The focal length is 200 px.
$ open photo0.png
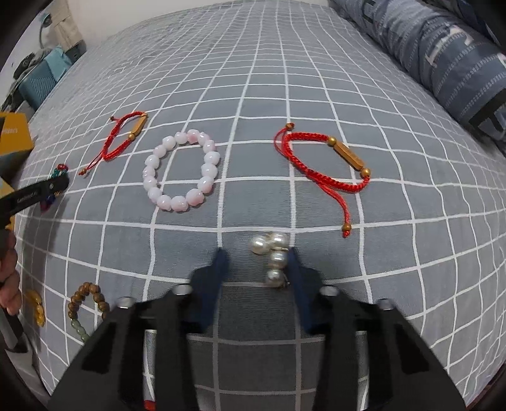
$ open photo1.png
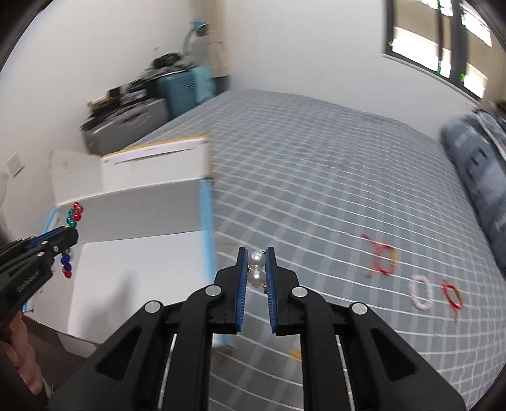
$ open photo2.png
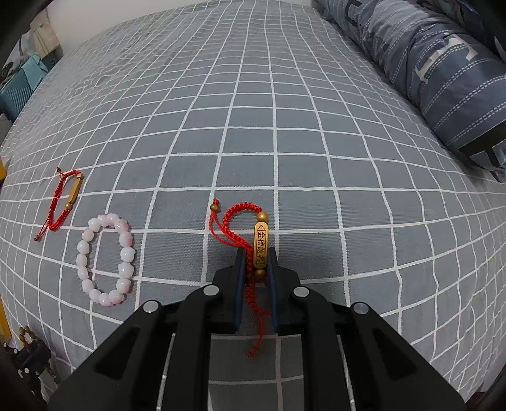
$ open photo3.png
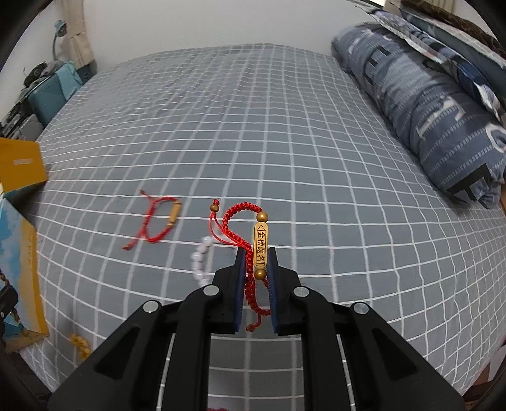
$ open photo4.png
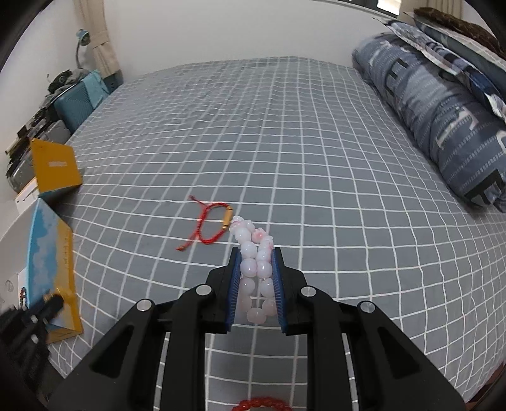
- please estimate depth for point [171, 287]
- 22.4cm
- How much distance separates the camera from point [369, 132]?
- 45.8cm
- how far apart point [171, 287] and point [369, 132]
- 58.0cm
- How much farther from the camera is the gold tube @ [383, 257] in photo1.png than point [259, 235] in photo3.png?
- 19.7cm
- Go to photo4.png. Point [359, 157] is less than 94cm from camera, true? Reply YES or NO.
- YES
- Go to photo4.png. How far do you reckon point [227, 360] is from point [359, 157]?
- 44.4cm
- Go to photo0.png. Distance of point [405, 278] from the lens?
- 10.1cm
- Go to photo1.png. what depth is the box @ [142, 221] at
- 31.3cm
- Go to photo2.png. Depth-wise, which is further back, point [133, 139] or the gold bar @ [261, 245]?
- point [133, 139]
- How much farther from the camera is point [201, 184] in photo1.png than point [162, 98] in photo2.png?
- 6.4cm
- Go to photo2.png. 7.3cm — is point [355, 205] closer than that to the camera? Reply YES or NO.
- NO
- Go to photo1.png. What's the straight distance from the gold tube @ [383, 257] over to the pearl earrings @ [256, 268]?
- 32.4cm
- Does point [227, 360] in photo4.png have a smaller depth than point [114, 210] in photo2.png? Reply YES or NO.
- NO
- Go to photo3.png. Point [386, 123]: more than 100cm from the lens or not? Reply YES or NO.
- NO
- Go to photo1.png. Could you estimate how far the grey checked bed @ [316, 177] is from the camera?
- 51.9cm
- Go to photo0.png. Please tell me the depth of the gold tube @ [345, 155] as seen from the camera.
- 14.2cm
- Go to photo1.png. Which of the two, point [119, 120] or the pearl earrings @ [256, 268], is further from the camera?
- point [119, 120]
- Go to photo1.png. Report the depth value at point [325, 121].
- 82.8cm
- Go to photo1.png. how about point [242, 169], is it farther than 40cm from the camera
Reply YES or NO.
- YES
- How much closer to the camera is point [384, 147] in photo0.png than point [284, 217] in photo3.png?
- 10.7cm
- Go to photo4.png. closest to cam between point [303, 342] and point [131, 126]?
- point [303, 342]
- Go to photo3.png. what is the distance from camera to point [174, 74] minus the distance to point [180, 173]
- 29.0cm
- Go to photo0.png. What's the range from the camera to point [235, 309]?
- 10.1cm
